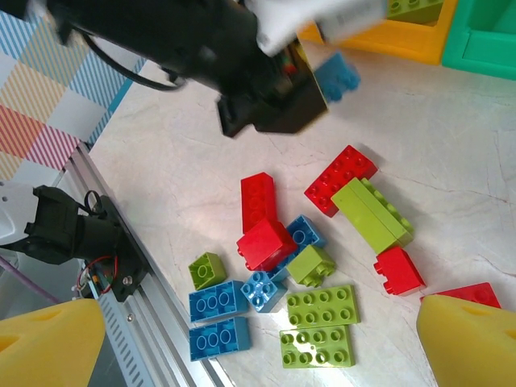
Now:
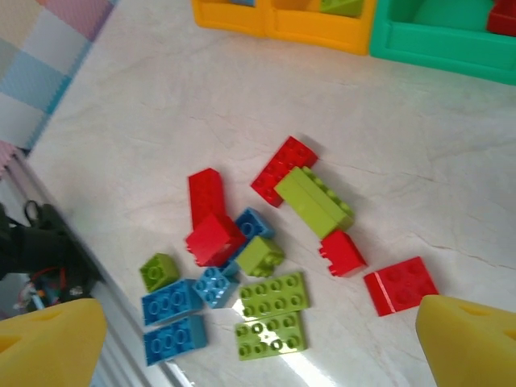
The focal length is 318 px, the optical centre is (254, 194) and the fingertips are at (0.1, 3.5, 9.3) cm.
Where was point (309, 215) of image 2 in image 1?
[365, 228]
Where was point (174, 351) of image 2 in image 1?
[218, 349]
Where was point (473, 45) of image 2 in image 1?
out of view
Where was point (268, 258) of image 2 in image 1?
[320, 268]
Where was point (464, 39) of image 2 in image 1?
out of view
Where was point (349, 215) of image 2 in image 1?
[409, 232]
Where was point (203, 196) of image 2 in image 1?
[256, 200]
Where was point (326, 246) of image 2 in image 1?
[383, 261]
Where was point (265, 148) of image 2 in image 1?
[321, 156]
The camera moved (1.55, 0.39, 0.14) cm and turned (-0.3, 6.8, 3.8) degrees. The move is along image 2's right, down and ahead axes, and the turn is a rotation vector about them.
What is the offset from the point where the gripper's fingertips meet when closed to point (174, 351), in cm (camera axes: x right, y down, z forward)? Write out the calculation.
Same point in image 1: (218, 349)
Lens distortion: small
Corrected for the turn = (218, 349) rotated by (0.3, -6.8, -3.8) degrees = (190, 353)
Shift in x = 190 - 174 = 16 px
Pixels from centre = 190 - 254 = -64 px
Depth = (focal length × move right - pixels from centre × move ahead) / shift = (318 × 1.55 - (-64) × 0.14) / 16 = (492.9 - (-8.96)) / 16 = 501.86 / 16 = 31.4 cm
Right of the camera = (x - centre x) × depth / focal length = (174 - 254) × 31.4 / 318 = -7.9 cm
Down from the camera = (y - centre y) × depth / focal length = (351 - 194) × 31.4 / 318 = 15.5 cm
Offset = (right, down, depth) - fingertips = (-7.9, 15.5, 31.4) - (0.1, 3.5, 9.3) = (-8.0, 12.0, 22.1) cm
Would closing now pinch that exact spot? no
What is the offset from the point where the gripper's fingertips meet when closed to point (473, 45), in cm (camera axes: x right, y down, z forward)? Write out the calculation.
Same point in image 1: out of view, so can't triangulate
Depth ≈ 22.3 cm
Right of the camera ≈ 15.6 cm
Down from the camera ≈ -10.6 cm
Offset = (right, down, depth) - fingertips = (15.6, -10.6, 22.3) - (0.1, 3.5, 9.3) = (15.5, -14.1, 13.0) cm
Would closing now pinch that exact spot? no
